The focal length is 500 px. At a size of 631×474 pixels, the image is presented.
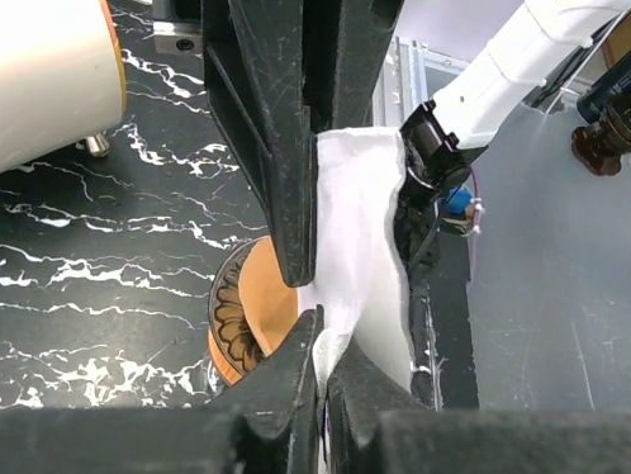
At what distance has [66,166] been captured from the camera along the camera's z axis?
21.37 inches

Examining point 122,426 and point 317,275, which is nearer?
point 122,426

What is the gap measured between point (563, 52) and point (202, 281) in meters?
0.40

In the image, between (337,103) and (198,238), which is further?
(198,238)

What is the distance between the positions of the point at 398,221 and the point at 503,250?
0.16 m

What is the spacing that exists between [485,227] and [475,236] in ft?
0.08

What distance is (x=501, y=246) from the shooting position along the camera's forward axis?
663 mm

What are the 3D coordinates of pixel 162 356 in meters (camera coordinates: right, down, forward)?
(-0.147, 0.116, 0.477)

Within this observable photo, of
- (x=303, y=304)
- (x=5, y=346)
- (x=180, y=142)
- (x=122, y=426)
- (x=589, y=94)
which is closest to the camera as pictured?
(x=122, y=426)

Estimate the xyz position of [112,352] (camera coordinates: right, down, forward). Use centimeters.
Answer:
(-19.2, 11.0, 46.7)

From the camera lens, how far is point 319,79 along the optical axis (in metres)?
0.14

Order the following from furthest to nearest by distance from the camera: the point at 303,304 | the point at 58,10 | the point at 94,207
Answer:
the point at 94,207 → the point at 58,10 → the point at 303,304

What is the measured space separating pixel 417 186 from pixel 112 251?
0.35 meters

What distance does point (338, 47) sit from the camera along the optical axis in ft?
0.42

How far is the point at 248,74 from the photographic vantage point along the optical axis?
128 millimetres

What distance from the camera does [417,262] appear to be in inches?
23.56

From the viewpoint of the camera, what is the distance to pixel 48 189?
1.722ft

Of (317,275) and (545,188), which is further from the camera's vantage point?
(545,188)

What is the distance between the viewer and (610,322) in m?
0.66

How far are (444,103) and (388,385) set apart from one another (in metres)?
0.47

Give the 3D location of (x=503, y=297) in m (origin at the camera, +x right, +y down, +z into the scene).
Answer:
(0.241, 0.077, 0.626)

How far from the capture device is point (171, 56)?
25.72 inches

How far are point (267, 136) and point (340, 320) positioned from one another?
52mm
